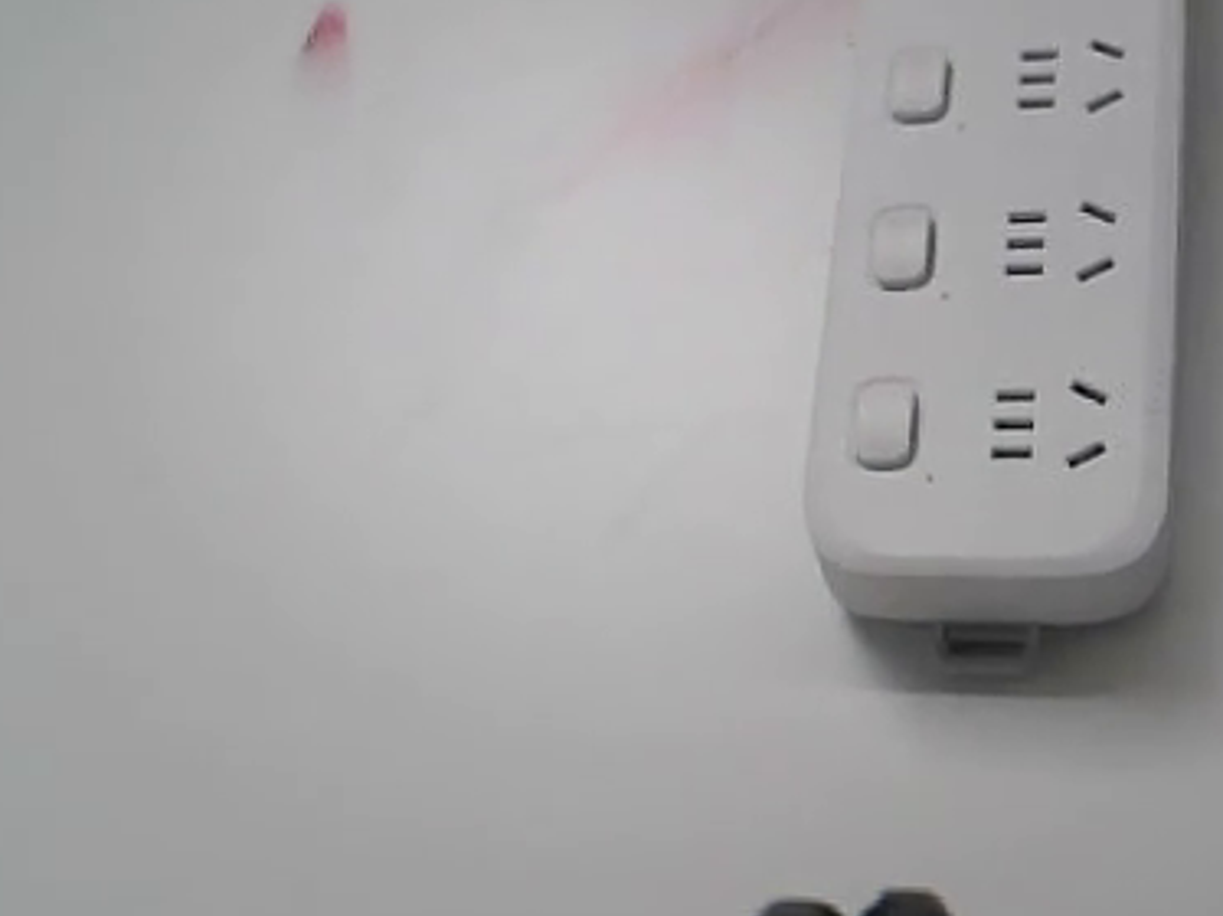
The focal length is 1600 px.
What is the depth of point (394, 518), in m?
0.37
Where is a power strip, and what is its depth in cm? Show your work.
Location: (989, 492)
Endpoints: (832, 288), (1175, 301)
Size in pixels = √((1175 − 832)² + (301 − 288)²) = 343 px
Actual size ≈ 7.0 cm
Depth = focal length × actual size ÷ size in pixels = 1600 × 7.0 ÷ 343 = 32.7 cm
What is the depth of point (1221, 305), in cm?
34.6
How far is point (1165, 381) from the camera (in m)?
0.31
